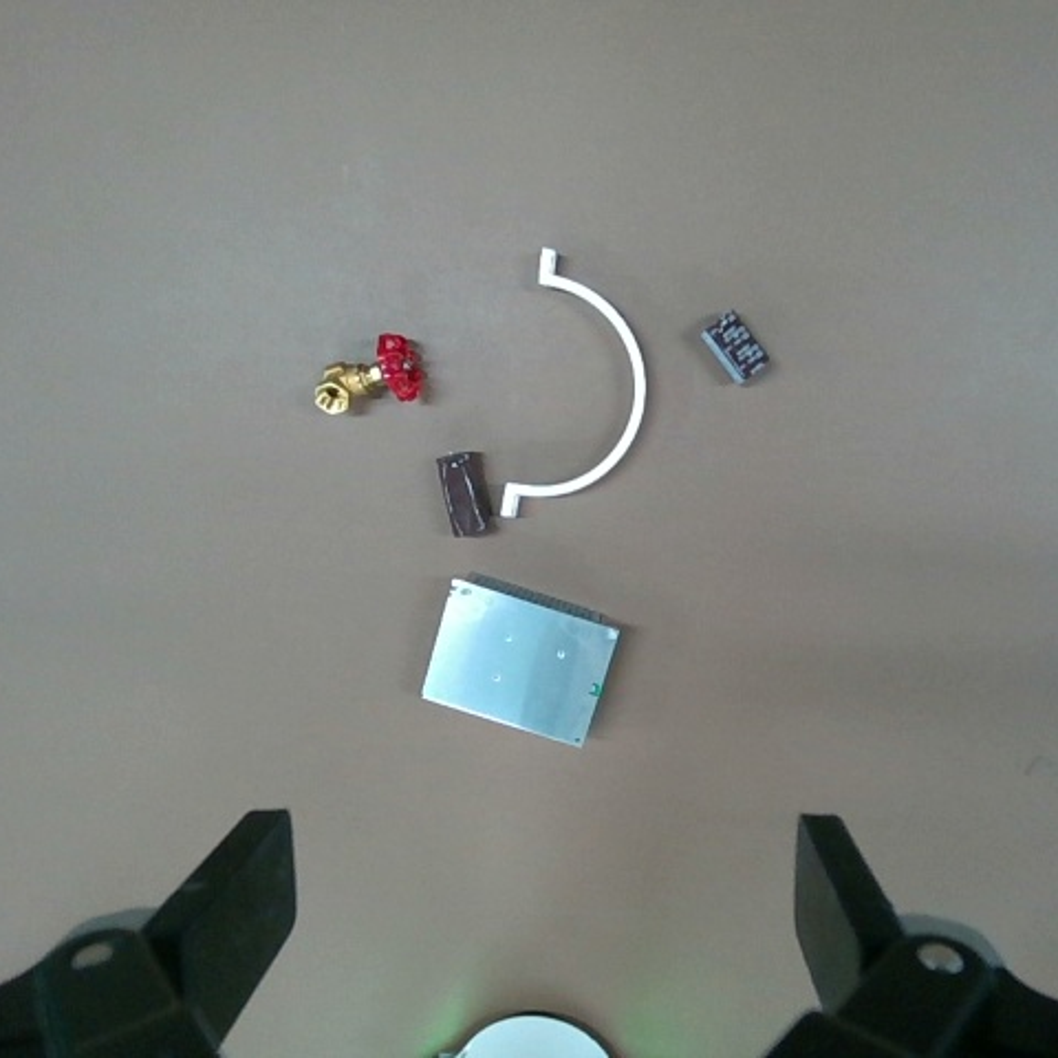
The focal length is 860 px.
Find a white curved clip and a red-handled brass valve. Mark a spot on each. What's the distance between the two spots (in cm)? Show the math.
White curved clip: pixel (549, 276), depth: about 61.9 cm
Red-handled brass valve: pixel (397, 373), depth: about 61.2 cm
Difference in the image plane: about 13.0 cm
Depth difference = 61.9 - 61.2 = 0.7 cm
Distance = sqrt(difference in the image plane^2 + depth difference^2) = sqrt(13.0^2 + 0.7^2) = 13.0 cm
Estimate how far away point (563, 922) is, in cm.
71.7
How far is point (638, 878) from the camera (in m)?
0.71
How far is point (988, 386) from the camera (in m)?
0.63
